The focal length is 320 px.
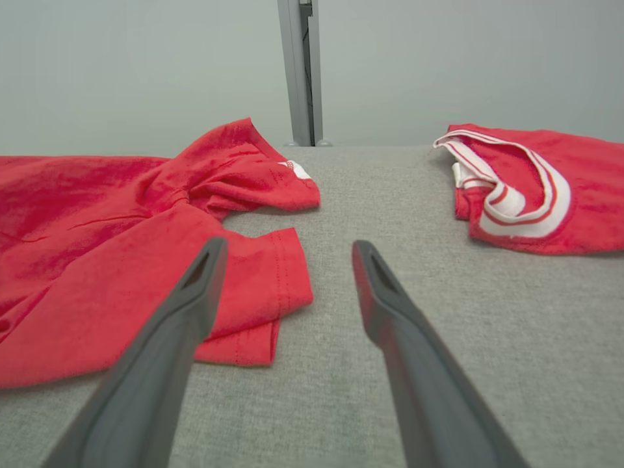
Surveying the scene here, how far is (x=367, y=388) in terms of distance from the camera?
15.1cm

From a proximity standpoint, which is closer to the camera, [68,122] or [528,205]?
[528,205]

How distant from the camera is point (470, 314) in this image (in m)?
0.179

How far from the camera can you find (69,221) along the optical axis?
0.224 meters

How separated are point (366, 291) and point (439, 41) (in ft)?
1.950

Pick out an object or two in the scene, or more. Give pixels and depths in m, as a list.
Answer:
- jersey (567, 189): 0.233 m

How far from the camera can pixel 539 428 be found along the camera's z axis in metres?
0.137

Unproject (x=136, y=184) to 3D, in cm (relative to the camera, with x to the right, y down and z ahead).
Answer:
(-13.4, -3.8, 23.3)

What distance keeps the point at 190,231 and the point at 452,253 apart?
0.567 ft

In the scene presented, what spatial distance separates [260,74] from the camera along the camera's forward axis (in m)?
0.610

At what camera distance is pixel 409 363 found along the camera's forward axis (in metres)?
0.069

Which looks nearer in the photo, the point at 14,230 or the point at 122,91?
the point at 14,230

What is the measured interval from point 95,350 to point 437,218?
0.776ft

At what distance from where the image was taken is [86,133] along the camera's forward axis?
29.75 inches

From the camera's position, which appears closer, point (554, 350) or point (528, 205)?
point (554, 350)

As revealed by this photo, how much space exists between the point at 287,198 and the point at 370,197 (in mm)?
72

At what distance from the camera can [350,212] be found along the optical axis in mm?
258

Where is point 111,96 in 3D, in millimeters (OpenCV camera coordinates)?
(-454, -313, 683)
